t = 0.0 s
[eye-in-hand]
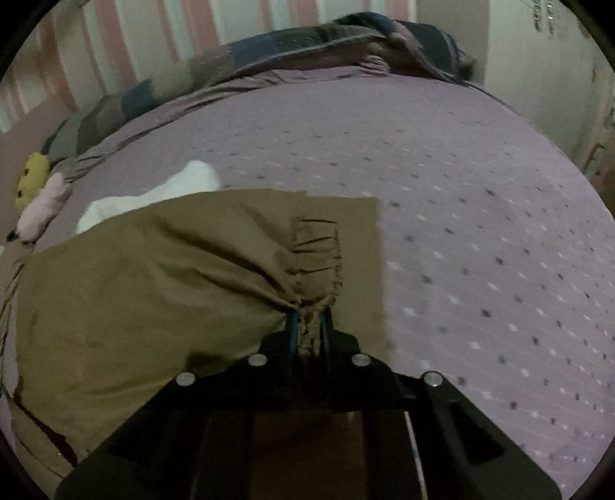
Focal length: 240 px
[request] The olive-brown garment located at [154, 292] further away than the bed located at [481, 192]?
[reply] No
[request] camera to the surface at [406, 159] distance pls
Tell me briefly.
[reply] Roughly 12.5 inches from the viewpoint.
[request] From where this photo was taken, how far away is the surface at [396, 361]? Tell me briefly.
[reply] Estimated at 6.6 inches.
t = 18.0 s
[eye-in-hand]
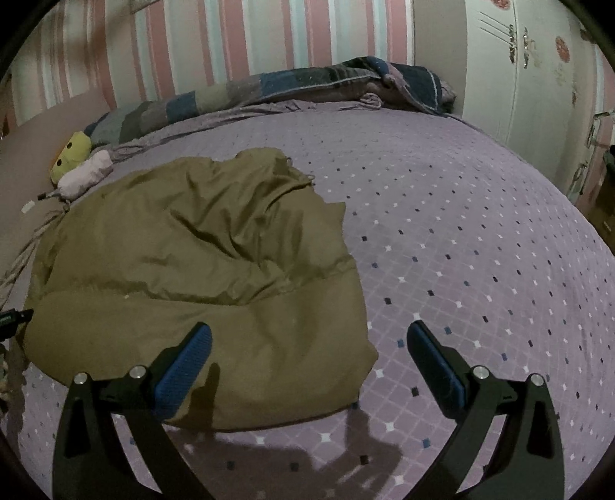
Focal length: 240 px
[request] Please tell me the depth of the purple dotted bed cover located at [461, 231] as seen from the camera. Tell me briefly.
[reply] Roughly 11.7 inches from the viewpoint.
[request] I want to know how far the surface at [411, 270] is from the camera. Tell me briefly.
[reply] It's roughly 10.1 inches from the lens.
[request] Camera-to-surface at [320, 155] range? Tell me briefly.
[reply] About 20.4 inches from the camera.
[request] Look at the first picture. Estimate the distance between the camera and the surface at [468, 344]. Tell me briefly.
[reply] Maybe 6.3 inches.
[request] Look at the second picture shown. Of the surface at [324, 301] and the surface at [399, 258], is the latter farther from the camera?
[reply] Yes
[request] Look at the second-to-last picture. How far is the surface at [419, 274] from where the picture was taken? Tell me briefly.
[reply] 8.2 inches, roughly.
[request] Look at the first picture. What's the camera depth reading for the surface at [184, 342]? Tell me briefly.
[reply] I'd estimate 4.5 inches.
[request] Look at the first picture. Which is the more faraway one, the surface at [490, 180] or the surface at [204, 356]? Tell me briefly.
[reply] the surface at [490, 180]
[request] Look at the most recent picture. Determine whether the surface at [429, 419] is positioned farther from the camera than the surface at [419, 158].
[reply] No
